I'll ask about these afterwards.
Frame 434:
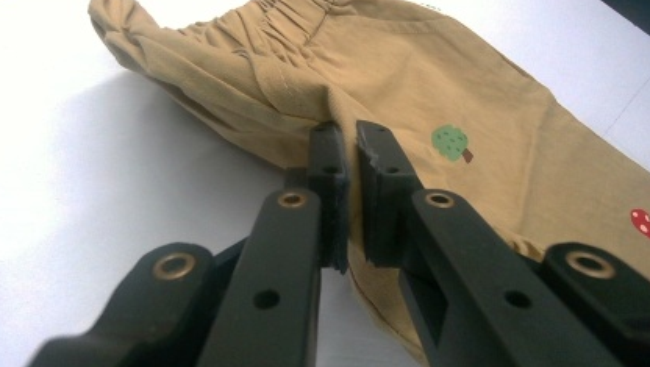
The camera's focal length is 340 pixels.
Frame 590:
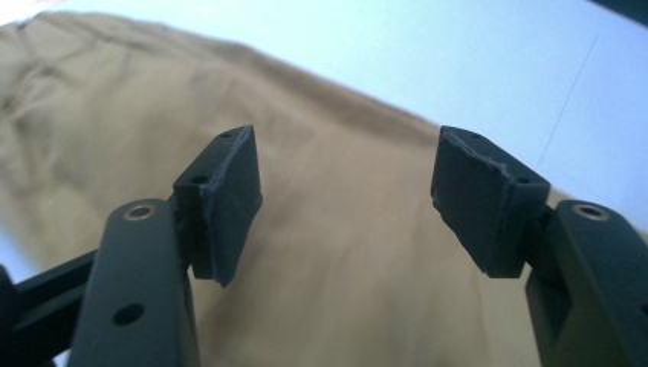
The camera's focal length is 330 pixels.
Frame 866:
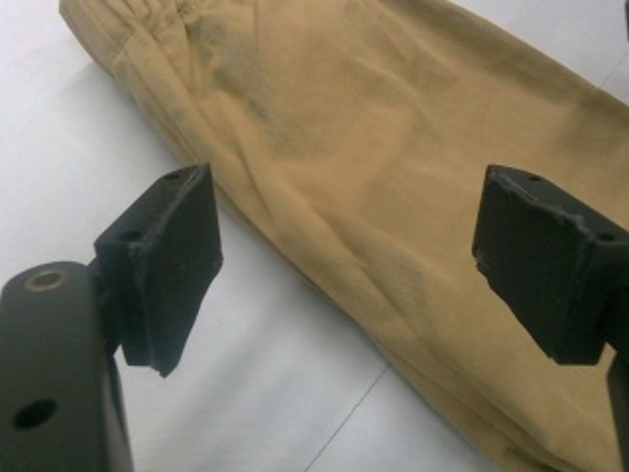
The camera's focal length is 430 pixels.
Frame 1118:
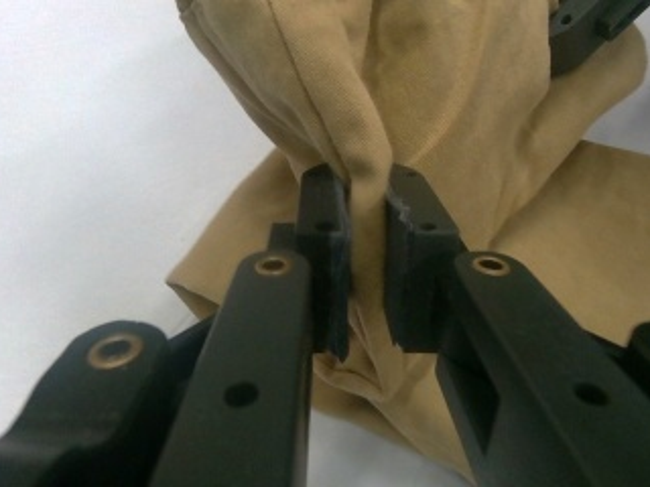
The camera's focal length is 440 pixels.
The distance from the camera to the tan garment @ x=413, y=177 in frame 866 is 17cm.
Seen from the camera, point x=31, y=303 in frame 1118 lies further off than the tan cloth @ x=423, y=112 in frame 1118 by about 5cm.
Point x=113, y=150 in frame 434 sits 17cm from the camera.
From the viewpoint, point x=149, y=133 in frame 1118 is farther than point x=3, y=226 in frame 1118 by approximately 3cm.
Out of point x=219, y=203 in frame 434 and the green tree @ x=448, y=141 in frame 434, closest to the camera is point x=219, y=203 in frame 434.
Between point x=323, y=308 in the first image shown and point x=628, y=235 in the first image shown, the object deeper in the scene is point x=628, y=235 in the first image shown.
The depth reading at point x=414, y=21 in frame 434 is 27cm.
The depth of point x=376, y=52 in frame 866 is 20cm.
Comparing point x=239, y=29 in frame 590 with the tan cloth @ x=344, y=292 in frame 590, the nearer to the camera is the tan cloth @ x=344, y=292 in frame 590.
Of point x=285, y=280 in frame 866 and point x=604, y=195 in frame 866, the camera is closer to point x=285, y=280 in frame 866.
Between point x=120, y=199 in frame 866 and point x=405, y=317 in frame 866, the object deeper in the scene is point x=120, y=199 in frame 866.
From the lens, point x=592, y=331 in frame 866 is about 8cm away.
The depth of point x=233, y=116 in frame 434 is 15cm.
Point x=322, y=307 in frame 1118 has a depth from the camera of 8cm.
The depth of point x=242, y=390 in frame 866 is 14cm.
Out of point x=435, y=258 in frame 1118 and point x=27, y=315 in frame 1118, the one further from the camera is point x=27, y=315 in frame 1118.
